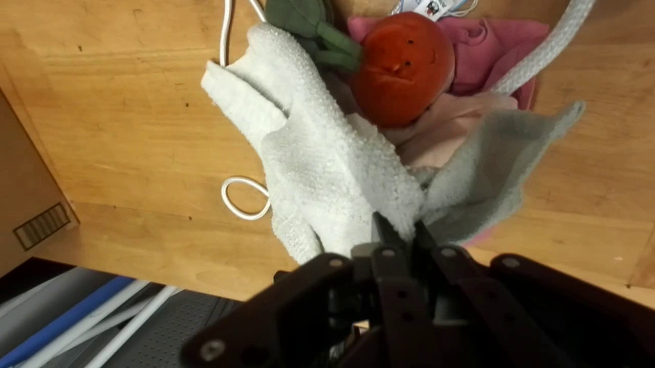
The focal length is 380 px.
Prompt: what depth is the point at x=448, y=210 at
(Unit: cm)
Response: 17.0 cm

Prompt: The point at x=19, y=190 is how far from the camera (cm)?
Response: 53.2 cm

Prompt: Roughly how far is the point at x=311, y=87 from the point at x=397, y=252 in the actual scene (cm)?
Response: 9.9 cm

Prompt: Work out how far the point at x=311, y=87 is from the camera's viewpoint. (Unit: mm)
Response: 188 mm

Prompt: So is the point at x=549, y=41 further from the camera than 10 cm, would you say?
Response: yes

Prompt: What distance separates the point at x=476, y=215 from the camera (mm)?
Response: 169 mm

